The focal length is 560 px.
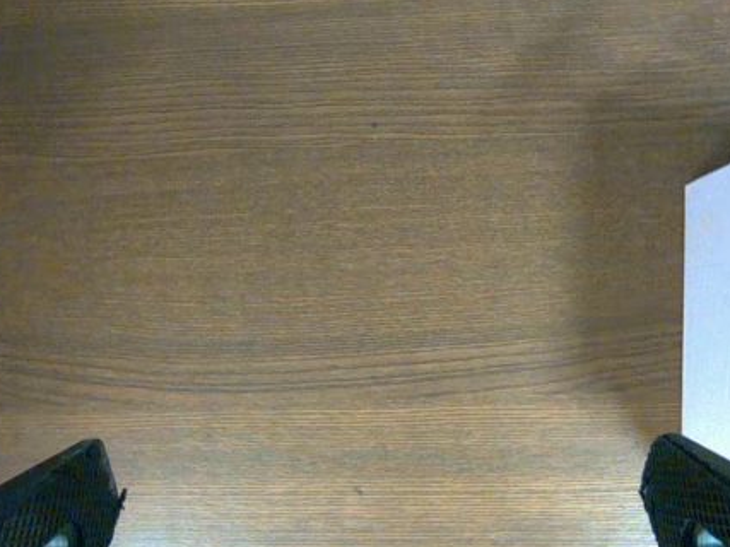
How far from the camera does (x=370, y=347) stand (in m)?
0.366

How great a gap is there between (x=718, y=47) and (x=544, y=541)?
0.346 metres

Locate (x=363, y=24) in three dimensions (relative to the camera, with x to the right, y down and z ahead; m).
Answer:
(-0.001, -0.174, 0.387)

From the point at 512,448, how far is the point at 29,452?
0.322 m

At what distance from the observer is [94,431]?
379 millimetres

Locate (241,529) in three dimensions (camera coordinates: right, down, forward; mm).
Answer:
(-80, 167, 364)

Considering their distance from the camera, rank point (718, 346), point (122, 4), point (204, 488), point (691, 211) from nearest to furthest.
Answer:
1. point (718, 346)
2. point (691, 211)
3. point (204, 488)
4. point (122, 4)

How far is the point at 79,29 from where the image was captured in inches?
16.02

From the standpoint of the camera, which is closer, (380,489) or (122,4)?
(380,489)

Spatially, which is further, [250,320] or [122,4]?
[122,4]

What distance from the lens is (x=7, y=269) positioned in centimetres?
39.5

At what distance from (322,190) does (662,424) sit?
0.268 meters

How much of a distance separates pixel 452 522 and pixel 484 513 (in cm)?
2.1

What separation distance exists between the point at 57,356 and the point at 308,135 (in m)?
0.229

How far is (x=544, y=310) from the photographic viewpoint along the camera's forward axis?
35.8 cm

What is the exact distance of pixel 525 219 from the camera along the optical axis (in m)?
0.364

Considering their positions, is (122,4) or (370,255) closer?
(370,255)

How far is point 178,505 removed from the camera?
14.55 inches

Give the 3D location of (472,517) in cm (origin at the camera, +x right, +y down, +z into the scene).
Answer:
(6.9, 15.5, 35.1)

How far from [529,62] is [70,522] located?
0.375 meters

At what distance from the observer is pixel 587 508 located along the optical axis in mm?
345

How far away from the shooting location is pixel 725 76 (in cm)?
35.9

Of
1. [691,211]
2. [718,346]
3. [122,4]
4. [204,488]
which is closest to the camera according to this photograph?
[718,346]
